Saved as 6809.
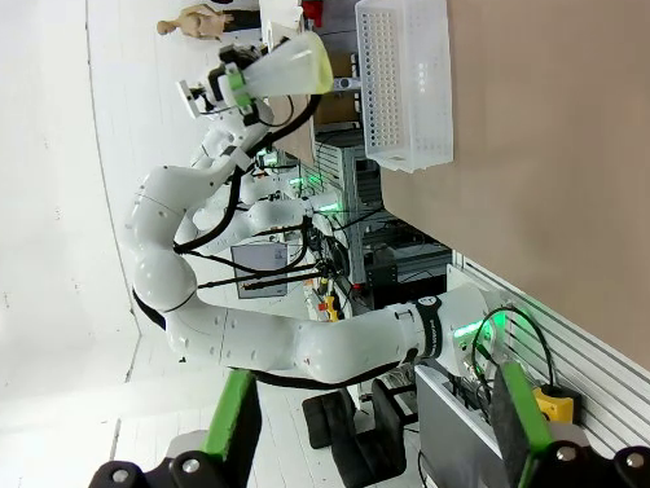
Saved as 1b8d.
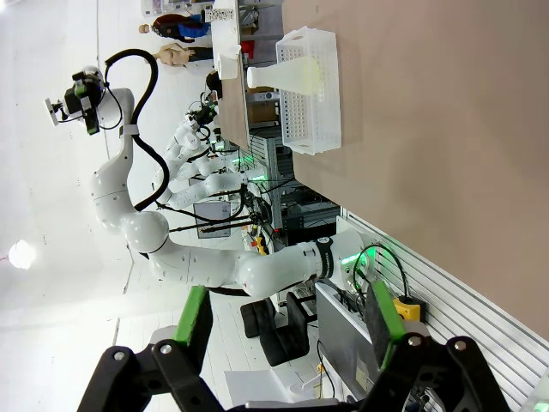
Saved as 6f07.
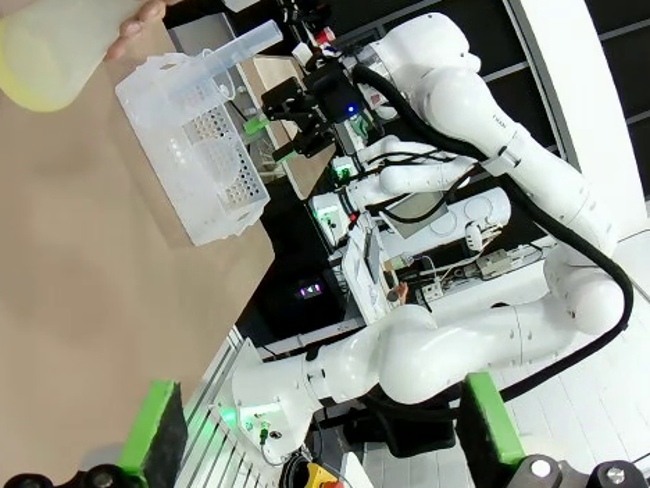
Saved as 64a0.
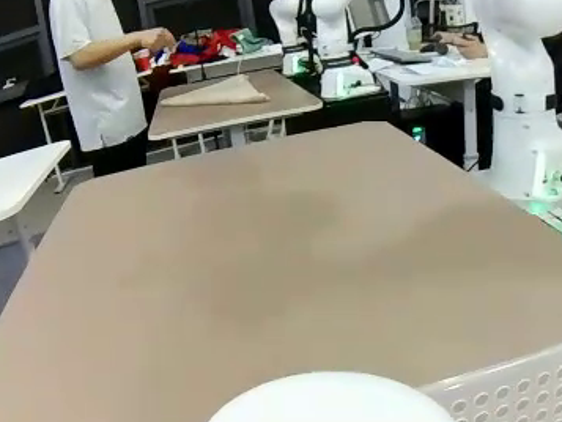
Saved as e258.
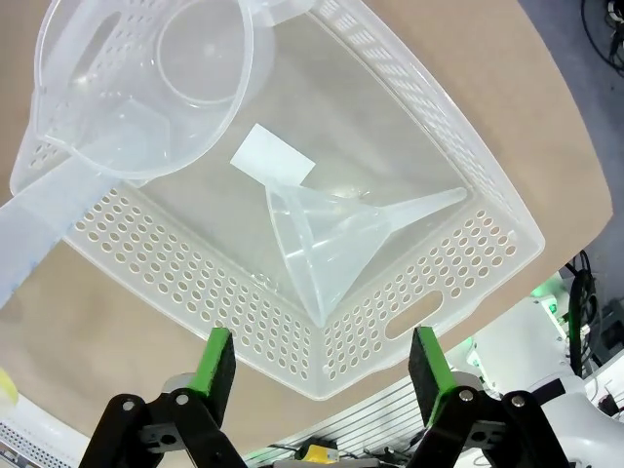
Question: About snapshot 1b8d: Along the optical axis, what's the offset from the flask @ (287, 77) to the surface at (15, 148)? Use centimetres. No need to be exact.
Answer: 211 cm.

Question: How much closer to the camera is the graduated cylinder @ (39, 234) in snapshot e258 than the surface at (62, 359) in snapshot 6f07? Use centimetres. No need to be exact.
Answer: 29 cm.

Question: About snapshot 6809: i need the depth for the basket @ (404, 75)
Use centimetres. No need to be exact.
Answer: 64 cm.

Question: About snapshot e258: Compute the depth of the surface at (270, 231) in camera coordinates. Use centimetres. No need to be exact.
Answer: 28 cm.

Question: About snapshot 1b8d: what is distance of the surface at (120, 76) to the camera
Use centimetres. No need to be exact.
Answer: 307 cm.

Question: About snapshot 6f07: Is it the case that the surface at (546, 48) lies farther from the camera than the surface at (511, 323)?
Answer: Yes.

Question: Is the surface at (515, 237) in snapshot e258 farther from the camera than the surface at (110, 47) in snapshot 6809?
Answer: No.

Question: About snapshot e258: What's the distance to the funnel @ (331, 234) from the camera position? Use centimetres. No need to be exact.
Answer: 28 cm.

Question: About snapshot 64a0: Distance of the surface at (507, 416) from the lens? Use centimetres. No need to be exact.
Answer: 26 cm.

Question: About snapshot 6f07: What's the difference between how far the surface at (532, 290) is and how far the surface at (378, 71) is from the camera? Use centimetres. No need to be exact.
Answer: 371 cm.

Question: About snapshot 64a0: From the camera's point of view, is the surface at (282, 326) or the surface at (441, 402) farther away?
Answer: The surface at (282, 326).

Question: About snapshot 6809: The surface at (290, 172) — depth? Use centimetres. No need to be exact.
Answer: 264 cm.

